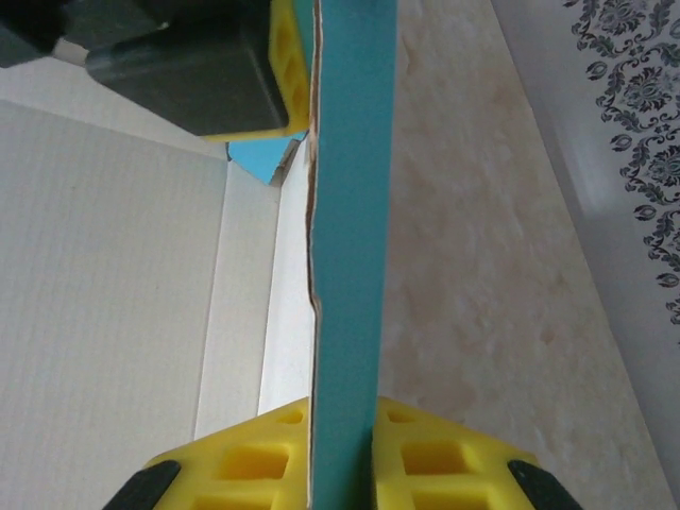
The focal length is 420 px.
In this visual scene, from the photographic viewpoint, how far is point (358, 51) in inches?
2.66

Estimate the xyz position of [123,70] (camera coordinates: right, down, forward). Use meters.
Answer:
(-0.045, -0.039, 0.085)

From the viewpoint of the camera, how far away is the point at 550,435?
0.991ft

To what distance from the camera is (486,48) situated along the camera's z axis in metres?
0.324

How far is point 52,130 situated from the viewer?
16.8 centimetres

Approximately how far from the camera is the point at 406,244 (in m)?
0.257

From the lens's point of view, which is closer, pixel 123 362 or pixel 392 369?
pixel 123 362

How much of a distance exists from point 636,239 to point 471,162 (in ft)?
0.554

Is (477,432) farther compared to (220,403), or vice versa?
(220,403)

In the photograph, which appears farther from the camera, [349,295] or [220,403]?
[220,403]

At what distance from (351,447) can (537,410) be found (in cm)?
28.0

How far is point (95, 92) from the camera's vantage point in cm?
17.9

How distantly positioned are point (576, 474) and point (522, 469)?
12.54 inches

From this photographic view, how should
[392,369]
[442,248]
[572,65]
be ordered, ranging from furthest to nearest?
[572,65], [442,248], [392,369]

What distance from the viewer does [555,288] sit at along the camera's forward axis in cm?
32.8

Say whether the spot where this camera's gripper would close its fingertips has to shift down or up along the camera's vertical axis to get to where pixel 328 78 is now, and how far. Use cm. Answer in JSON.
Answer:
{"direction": "up", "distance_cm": 6.4}

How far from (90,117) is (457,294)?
0.223m

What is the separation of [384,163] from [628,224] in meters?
0.359

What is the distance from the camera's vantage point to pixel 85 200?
173 mm

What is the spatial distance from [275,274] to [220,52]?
13.9 cm

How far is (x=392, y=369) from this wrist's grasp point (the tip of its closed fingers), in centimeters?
15.1

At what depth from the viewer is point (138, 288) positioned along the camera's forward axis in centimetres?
17.8

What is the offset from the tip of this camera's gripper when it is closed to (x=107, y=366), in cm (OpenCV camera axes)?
(-9.5, 0.8, 7.5)

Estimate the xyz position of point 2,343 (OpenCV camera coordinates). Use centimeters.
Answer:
(-12.4, 3.1, 15.2)

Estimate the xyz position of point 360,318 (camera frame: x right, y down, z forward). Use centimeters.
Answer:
(0.3, 1.0, 7.0)

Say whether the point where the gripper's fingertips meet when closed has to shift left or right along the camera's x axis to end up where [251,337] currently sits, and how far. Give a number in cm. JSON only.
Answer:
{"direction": "left", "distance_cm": 4.3}

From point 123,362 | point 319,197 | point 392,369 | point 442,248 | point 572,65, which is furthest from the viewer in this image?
point 572,65
